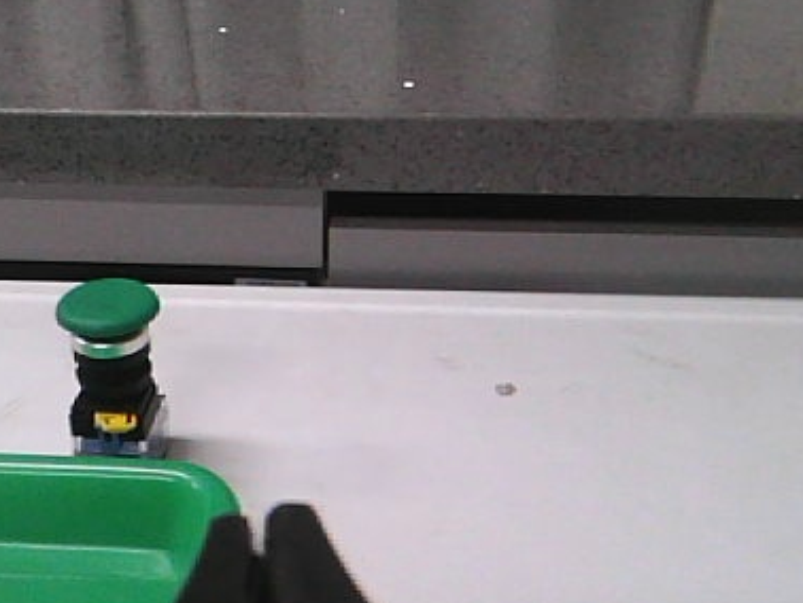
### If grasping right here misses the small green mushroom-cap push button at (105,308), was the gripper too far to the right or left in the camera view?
Right

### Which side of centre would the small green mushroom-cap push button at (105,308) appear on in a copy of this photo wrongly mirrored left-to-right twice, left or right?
Left

